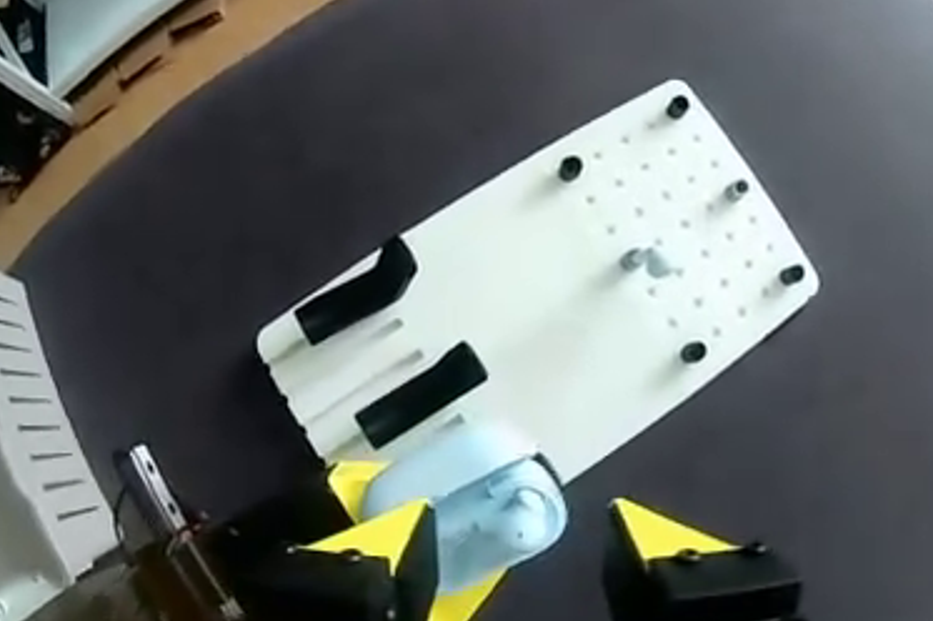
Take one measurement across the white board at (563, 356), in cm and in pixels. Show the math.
Actual size: about 16.0 cm
Opposite edges: (460, 197), (621, 445)
Size in the image = sqrt((621 - 460)^2 + (445 - 197)^2) = 296 px
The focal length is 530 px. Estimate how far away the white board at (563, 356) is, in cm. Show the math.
Distance from the camera = focal length * actual size / size in the image = 530 * 16.0 / 296 = 28.6 cm
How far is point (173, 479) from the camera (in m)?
0.26
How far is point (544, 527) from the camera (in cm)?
13.3
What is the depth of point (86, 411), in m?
0.26
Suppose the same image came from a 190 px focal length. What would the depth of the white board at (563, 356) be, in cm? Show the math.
Distance from the camera = focal length * actual size / size in the image = 190 * 16.0 / 296 = 10.3 cm
